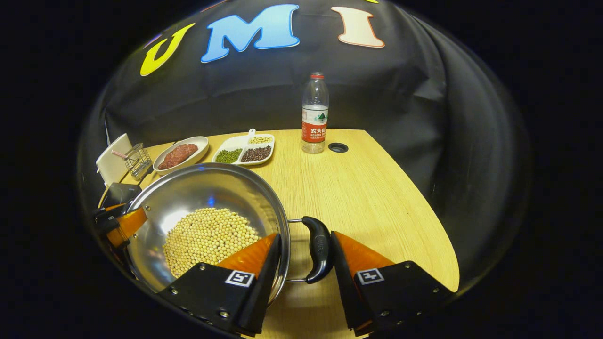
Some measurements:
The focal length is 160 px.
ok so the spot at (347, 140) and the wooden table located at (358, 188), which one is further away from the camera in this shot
The spot at (347, 140) lies farther out.

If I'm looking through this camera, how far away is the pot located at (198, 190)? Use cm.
Maybe 21 cm.

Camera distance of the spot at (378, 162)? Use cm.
Maybe 35 cm.

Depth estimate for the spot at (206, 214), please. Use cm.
Looks like 20 cm.

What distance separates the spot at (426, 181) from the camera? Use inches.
About 21 in from the camera.

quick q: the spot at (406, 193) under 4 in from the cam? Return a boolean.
false

